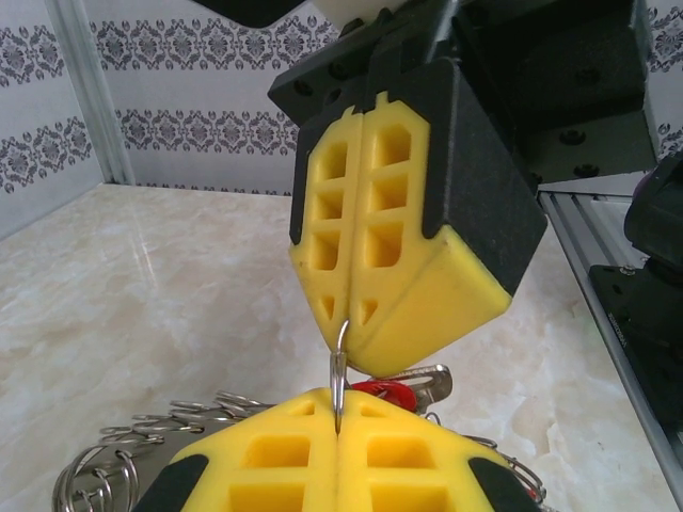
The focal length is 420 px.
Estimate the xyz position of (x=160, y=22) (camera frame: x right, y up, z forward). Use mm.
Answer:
(-263, 358, 628)

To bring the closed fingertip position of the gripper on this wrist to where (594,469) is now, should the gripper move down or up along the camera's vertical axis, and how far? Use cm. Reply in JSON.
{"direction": "down", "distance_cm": 10.0}

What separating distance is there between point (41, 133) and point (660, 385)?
81.5 cm

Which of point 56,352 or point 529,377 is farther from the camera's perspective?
point 56,352

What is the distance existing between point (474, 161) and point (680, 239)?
0.291 metres

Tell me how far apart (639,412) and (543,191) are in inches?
15.88

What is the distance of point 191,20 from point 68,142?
0.284 meters

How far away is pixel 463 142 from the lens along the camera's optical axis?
0.085 m

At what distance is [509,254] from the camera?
3.88 inches

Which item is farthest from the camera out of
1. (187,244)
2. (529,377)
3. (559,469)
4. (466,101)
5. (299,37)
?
(299,37)

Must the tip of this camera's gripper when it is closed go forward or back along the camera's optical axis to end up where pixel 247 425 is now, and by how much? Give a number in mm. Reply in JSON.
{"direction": "back", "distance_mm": 20}

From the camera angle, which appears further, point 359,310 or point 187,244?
point 187,244

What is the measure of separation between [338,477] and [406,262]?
43 millimetres

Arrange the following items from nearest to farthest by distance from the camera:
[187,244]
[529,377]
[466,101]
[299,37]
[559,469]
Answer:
[466,101] → [559,469] → [529,377] → [187,244] → [299,37]

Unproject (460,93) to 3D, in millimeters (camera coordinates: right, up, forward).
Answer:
(26, 34, 85)

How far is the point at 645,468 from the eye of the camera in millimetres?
264

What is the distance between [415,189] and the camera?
87 millimetres

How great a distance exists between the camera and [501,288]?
0.311 feet

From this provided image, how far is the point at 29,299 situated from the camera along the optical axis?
0.437m

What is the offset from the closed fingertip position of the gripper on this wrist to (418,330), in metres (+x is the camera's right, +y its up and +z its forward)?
(0.018, 0.018, 0.000)

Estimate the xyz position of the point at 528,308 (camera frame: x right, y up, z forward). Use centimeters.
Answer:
(18.6, -4.7, 40.0)

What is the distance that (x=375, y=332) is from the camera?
92mm

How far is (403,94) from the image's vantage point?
0.313 ft

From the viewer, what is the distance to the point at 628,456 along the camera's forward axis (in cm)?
27.1

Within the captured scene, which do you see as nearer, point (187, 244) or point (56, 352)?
point (56, 352)

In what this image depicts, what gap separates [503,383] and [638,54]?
0.278 metres

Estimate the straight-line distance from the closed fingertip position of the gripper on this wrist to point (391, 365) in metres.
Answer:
0.017
